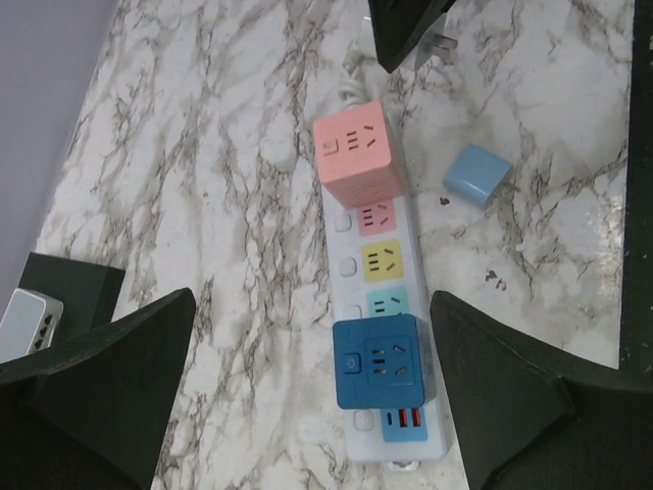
**Question:** Pushing the blue cube adapter over toward the plug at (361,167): left or right, camera view?
**Answer:** Left

**Question:** If the blue cube adapter is tapped gently on its left side as the camera sees it, so it shifts a bit, are the plug and the blue cube adapter closer together or further apart afterwards?
**Answer:** Further apart

